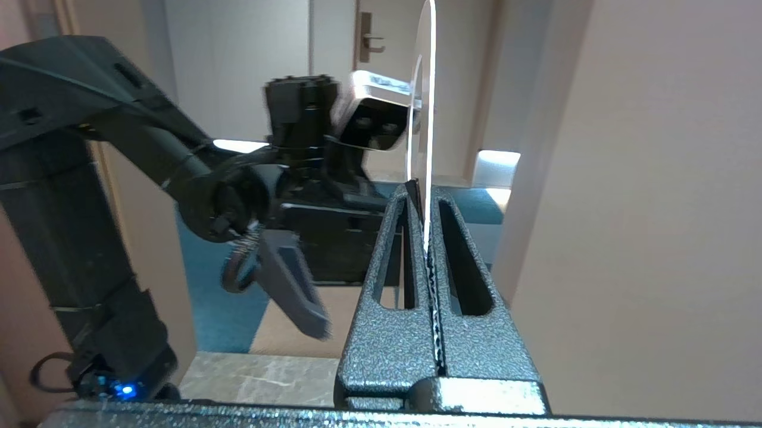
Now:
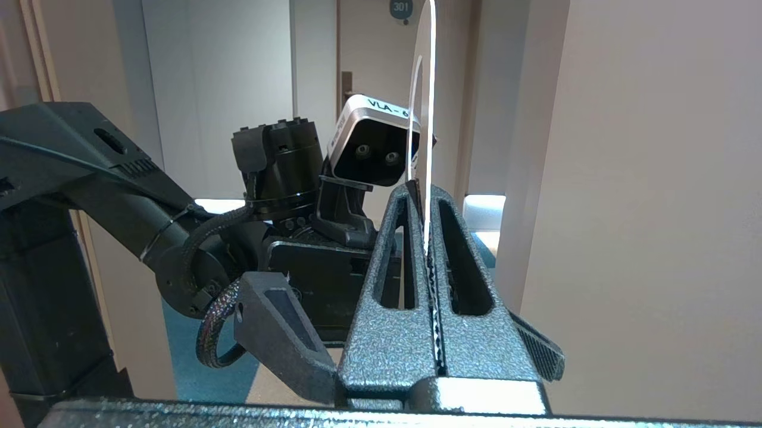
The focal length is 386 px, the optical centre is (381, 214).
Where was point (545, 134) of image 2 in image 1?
[563, 92]
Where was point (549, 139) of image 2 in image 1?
[567, 98]
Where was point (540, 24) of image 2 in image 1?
out of view
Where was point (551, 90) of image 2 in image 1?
[574, 46]
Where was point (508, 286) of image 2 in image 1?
[512, 243]
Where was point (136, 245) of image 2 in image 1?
[158, 175]
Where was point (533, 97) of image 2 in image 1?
[556, 53]
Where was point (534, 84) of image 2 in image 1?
[558, 38]
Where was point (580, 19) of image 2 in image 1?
out of view
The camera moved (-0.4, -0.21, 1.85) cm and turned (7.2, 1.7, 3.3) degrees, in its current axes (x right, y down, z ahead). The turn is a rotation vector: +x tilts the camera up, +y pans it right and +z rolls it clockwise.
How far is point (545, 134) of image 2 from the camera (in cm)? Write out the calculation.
Match in image 1: (563, 92)
Lens distortion: small
Corrected for the turn = (563, 92) rotated by (-7.2, -1.7, -3.3) degrees = (538, 135)
Parallax in x = 538 - 545 = -7 px, too small to triangulate
Estimated depth ≈ 70.2 cm
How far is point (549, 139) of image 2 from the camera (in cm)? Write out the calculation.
Match in image 1: (567, 98)
Lens distortion: small
Corrected for the turn = (567, 98) rotated by (-7.2, -1.7, -3.3) degrees = (542, 141)
Parallax in x = 542 - 549 = -7 px, too small to triangulate
Estimated depth ≈ 68.7 cm
